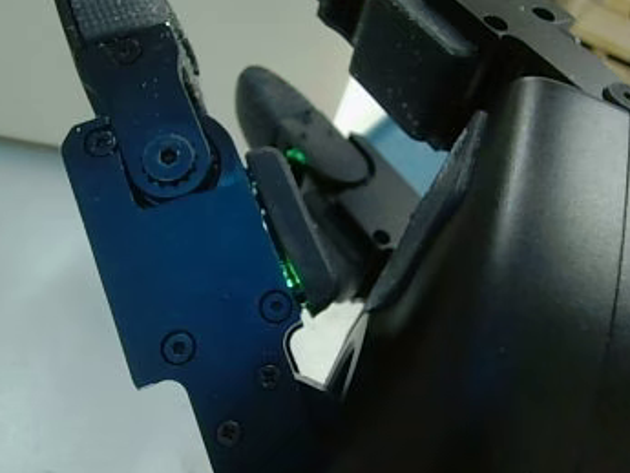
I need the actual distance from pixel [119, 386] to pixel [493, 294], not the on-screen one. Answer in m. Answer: 0.137 m
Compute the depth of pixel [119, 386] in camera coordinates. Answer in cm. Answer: 16.3 cm
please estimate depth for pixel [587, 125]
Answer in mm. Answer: 67 mm
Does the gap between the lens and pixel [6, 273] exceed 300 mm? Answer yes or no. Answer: No
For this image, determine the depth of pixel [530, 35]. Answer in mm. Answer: 85 mm
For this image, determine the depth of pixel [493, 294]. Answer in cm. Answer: 5.3 cm
